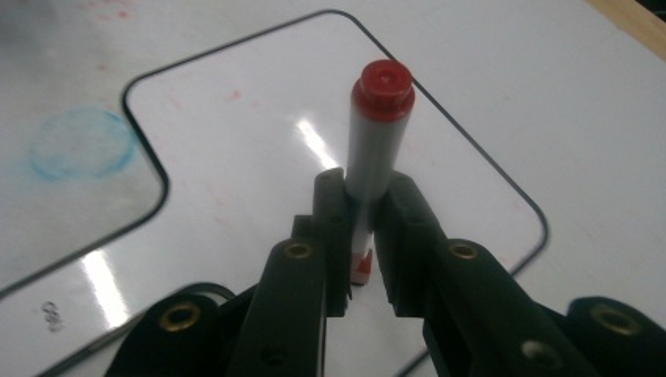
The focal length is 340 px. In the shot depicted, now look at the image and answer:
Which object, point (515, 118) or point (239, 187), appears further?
point (515, 118)

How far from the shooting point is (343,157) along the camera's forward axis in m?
0.188

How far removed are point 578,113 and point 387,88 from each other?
9.26 inches

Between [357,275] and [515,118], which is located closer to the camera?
[357,275]

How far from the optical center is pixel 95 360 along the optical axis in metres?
0.134

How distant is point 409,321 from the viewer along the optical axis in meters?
0.156

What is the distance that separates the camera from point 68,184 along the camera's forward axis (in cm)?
16.4

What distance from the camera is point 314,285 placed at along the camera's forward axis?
62 millimetres

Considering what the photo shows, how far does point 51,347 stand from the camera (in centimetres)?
13.3

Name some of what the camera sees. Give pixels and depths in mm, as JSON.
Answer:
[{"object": "red cap", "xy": [384, 91], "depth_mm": 65}, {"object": "board", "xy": [259, 175], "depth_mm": 176}]

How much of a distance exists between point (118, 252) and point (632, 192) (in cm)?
29.0

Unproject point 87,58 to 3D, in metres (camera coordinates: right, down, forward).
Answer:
(-0.143, -0.075, 0.197)

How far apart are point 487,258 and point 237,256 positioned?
11.7 centimetres

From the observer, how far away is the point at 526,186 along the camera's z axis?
20.2 cm

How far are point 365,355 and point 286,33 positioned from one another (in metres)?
0.195

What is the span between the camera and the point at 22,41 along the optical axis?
7.72 inches

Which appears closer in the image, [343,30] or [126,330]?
[126,330]

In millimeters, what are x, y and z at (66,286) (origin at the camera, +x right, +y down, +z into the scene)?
(-112, 41, 142)
